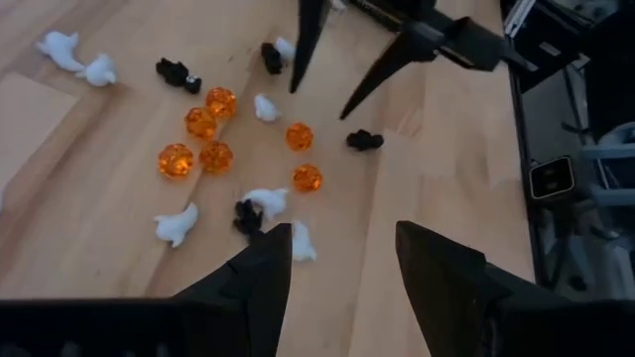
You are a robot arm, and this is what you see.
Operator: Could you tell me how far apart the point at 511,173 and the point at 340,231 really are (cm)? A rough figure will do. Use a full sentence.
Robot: Measured in 3D, the distance from the point at 511,173 to the point at 340,231 is 25 centimeters.
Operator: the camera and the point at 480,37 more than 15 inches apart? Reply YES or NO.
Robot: NO
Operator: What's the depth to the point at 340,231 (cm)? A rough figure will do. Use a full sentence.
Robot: The point at 340,231 appears at a camera distance of 26 centimeters.
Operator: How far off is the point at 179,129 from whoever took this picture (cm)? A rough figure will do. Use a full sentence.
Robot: The range from the camera to the point at 179,129 is 24 centimeters.
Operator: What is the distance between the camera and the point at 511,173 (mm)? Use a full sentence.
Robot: In camera coordinates, the point at 511,173 has a depth of 380 millimeters.
